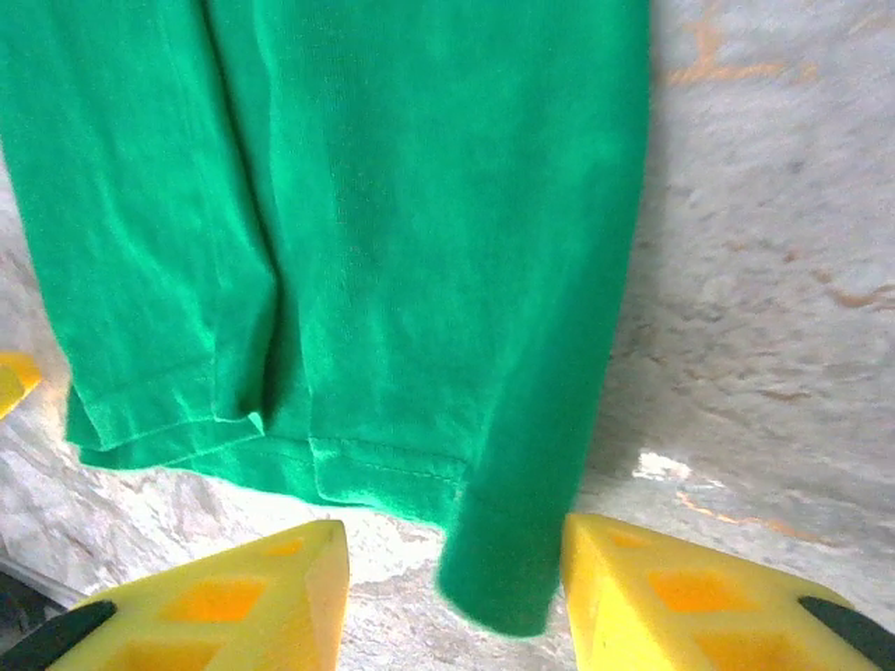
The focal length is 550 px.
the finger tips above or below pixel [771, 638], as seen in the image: Above.
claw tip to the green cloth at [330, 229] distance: 3.5 in.
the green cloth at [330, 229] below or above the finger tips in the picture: Above.
